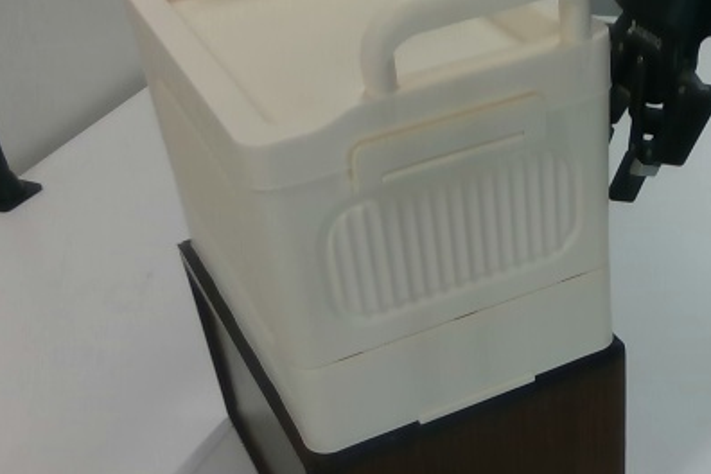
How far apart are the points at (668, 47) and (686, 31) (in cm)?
1.6
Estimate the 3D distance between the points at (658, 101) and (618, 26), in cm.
6.6
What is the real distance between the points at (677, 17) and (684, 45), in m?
0.02
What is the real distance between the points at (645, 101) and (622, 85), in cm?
2.7
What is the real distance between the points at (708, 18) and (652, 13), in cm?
3.7
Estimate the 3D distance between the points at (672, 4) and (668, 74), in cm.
4.5
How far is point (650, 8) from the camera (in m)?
0.70
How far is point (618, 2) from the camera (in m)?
0.72
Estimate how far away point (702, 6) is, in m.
0.70
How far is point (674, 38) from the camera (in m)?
0.71
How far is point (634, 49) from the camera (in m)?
0.75
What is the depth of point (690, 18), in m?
0.70
